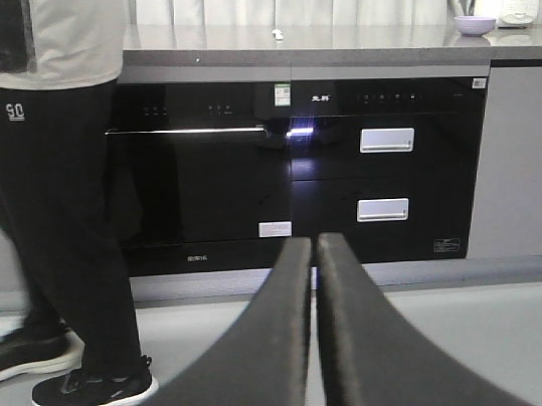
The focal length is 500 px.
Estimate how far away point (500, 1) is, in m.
1.825
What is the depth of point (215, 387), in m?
0.062
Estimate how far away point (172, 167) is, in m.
1.450
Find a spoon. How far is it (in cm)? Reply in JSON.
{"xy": [279, 33], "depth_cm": 166.6}
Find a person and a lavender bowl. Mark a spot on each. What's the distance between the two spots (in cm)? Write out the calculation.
Person: pixel (60, 125), depth ≈ 93.2 cm
Lavender bowl: pixel (475, 24), depth ≈ 160.1 cm
Difference in the image plane ≈ 104.7 cm
Depth difference = 160.1 - 93.2 = 66.9 cm
Distance = √(difference in the image plane² + depth difference²) = √(104.7² + 66.9²) = 124.2 cm
